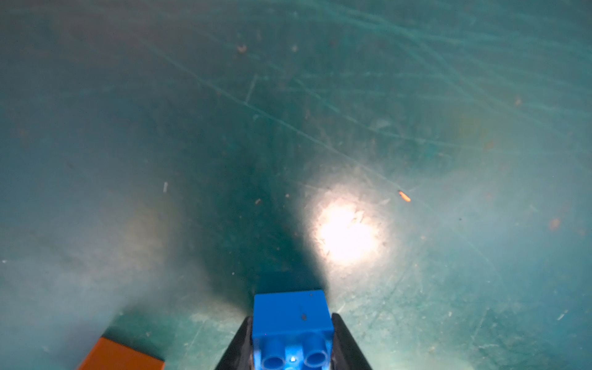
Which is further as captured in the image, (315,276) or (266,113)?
(315,276)

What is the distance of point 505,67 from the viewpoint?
0.065 meters

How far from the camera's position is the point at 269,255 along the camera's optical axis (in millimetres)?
85

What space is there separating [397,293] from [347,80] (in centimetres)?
9.3

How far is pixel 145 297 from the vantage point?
87mm

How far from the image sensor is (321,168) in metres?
0.073

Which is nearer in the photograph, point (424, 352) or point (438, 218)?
point (438, 218)

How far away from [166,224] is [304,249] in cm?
5.3

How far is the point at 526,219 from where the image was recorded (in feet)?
0.298

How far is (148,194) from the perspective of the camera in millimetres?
70

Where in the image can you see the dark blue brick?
(292,315)

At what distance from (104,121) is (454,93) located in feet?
0.354

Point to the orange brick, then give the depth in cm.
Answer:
(122, 355), 9.5 cm

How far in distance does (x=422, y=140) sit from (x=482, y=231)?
0.054 metres

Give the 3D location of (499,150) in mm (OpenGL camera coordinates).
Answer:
(76, 16, -76)

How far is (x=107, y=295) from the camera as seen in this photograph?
0.085m

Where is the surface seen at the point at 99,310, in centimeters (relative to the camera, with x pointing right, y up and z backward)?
(-8.3, -4.6, -8.8)

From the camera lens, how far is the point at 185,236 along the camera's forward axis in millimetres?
78

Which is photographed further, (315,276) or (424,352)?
(424,352)
